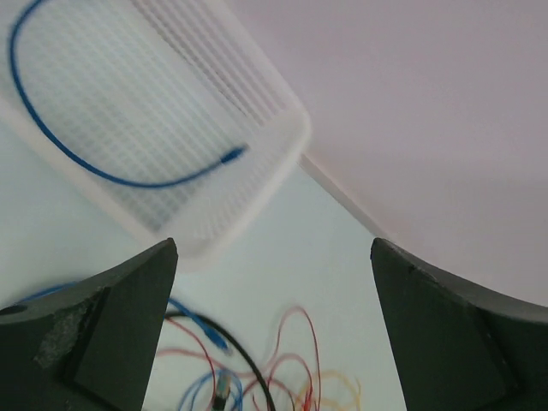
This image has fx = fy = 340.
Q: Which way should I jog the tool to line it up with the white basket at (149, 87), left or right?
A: left
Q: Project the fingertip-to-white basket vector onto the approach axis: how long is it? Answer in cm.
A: 29.2 cm
